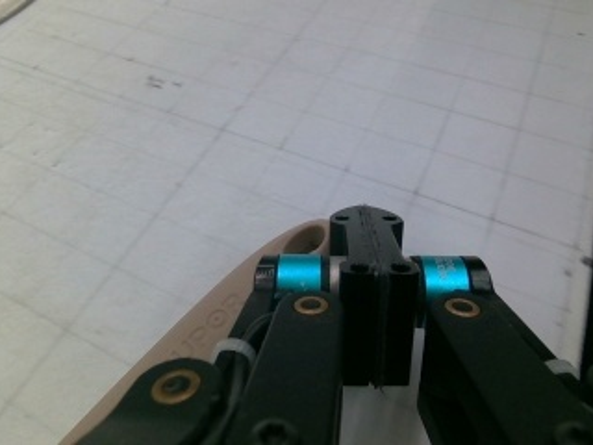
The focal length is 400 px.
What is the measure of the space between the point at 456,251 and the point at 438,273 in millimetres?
41

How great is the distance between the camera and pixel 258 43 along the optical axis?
0.173 m

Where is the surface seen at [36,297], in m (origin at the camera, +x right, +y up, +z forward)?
(-0.074, -0.021, 0.118)

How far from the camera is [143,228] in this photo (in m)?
0.127

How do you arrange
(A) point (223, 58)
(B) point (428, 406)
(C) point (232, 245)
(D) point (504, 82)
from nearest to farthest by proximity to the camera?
(B) point (428, 406) → (C) point (232, 245) → (D) point (504, 82) → (A) point (223, 58)

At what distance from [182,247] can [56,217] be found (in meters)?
0.045

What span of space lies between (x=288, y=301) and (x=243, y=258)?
49 mm

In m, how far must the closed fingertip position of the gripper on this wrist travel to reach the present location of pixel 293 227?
0.019

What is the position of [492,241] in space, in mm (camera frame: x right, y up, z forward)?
(57, -6, 114)

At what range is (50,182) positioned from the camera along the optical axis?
0.141m

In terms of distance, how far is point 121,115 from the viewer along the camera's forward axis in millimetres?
156

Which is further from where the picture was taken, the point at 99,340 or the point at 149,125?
the point at 149,125

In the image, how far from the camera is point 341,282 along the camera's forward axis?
0.074 meters

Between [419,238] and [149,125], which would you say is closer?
[419,238]

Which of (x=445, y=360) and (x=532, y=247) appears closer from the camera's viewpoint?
(x=445, y=360)

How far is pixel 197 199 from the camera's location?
13.1 centimetres

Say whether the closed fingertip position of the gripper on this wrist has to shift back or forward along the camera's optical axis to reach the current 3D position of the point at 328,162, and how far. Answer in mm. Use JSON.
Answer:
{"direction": "forward", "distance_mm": 23}

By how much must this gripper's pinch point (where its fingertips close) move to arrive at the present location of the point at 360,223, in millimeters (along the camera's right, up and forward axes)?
(-3, 6, -20)

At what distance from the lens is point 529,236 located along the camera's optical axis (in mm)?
114

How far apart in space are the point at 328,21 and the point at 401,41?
3.5 centimetres

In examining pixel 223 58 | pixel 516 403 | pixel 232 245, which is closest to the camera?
pixel 516 403

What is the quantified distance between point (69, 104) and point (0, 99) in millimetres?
31

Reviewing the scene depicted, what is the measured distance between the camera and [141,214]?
0.130 metres

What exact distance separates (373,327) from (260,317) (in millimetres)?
21

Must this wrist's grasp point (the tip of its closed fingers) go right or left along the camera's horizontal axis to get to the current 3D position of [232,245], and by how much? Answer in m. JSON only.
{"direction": "left", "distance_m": 0.036}

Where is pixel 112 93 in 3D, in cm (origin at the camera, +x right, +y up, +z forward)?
(-7.3, 5.1, 16.3)

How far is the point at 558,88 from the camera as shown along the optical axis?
145 mm
